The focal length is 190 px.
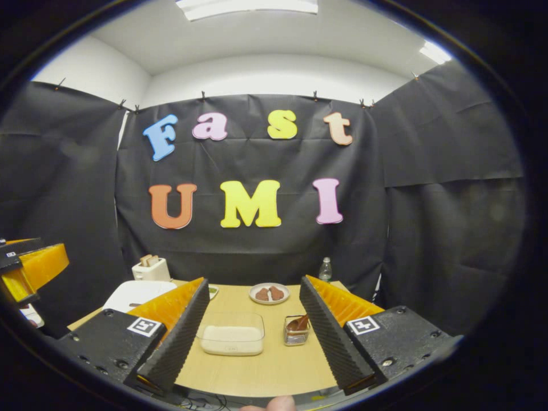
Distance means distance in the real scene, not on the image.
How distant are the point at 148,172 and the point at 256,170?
2.296ft

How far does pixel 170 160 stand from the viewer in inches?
39.07

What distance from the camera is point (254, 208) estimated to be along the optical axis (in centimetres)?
105.8

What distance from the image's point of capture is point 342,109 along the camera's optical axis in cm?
122.0

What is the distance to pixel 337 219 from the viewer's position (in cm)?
108.9

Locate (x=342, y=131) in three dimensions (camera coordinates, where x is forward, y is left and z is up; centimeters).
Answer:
(118.4, -51.8, 61.8)

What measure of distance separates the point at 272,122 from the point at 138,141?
93.3 centimetres

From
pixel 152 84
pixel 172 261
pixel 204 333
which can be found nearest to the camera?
pixel 204 333

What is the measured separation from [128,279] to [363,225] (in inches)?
61.31

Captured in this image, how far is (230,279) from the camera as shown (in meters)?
0.984

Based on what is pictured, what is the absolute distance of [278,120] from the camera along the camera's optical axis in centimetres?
113.5

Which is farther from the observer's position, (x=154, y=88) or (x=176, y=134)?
(x=154, y=88)

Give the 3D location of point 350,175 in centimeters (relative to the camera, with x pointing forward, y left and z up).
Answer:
(111.8, -50.5, 22.3)

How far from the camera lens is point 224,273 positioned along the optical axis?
0.983m

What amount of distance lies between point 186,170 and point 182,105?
1.997ft

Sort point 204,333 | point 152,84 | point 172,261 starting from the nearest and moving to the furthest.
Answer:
point 204,333
point 172,261
point 152,84

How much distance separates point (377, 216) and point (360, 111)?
97.3cm

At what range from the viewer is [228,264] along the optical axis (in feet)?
3.255

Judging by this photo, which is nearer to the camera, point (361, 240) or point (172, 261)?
point (172, 261)

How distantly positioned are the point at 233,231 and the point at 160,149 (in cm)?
78.0

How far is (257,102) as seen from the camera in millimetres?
1127

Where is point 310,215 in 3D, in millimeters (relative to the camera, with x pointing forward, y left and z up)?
(1076, -221, -66)
